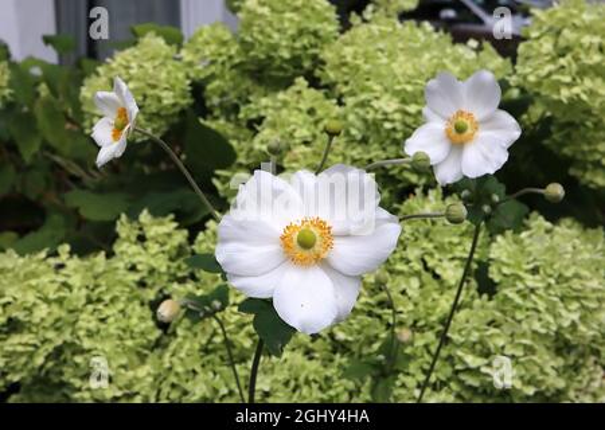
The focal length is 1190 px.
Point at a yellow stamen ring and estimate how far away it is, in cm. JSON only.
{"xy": [307, 241], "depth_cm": 48.1}
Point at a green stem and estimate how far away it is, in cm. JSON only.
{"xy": [451, 312], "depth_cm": 61.4}
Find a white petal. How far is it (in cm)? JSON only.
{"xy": [366, 247], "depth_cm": 48.1}
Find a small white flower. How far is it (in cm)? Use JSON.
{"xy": [307, 242], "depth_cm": 48.1}
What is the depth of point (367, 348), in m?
0.71
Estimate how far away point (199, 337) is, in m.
0.73
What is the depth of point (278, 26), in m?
0.83
